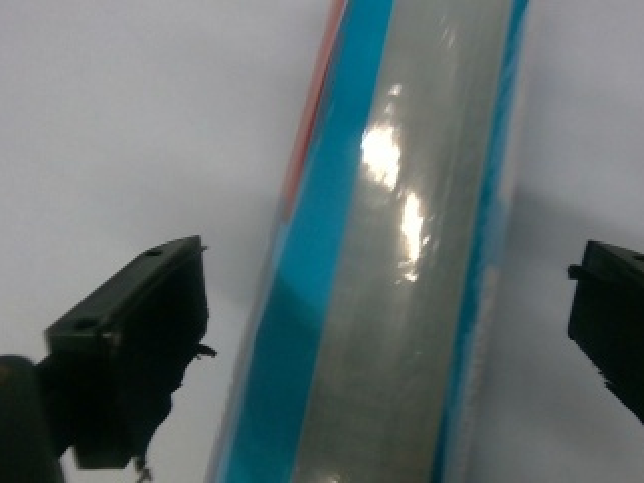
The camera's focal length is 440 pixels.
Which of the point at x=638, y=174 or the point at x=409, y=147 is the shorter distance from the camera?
The point at x=409, y=147.

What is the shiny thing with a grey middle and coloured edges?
A long, narrow item that looks like a plastic packet

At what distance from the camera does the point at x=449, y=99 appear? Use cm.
Around 9.5 cm.

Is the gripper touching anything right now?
No, its black jaws are open with a gap on either side of the long item between them.

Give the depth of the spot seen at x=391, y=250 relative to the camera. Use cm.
Around 9.0 cm.

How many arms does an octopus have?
Eight

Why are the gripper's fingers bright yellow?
They aren't yellow; they're black.

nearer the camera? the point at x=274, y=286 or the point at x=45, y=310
The point at x=274, y=286.

